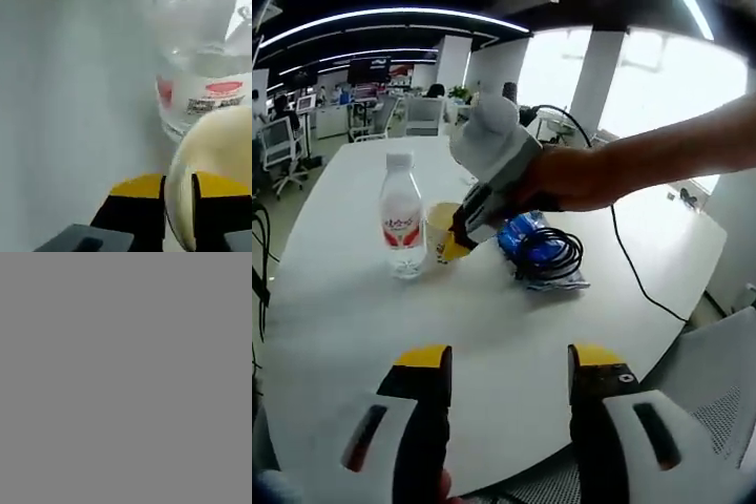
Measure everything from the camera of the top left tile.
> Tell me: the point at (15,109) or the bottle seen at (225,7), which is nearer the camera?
bottle seen at (225,7)
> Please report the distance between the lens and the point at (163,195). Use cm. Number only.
9.2
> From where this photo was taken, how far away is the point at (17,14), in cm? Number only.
26.3
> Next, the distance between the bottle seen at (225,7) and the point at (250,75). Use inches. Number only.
1.2
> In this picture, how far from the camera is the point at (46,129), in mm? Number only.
195
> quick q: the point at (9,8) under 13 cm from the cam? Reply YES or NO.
NO
